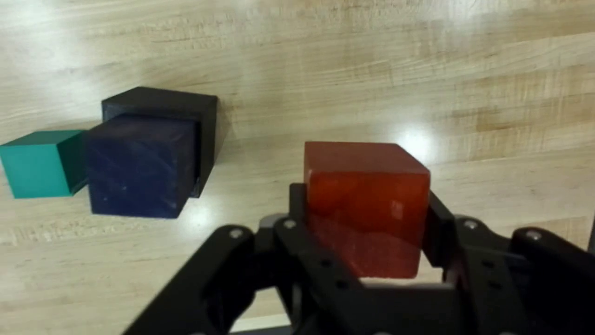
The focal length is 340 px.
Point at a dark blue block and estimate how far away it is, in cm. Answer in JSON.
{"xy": [135, 167], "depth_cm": 18.9}
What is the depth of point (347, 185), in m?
0.139
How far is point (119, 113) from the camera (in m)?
0.225
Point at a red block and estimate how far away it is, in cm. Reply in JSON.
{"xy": [367, 204], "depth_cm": 14.1}
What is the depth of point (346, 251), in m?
0.147
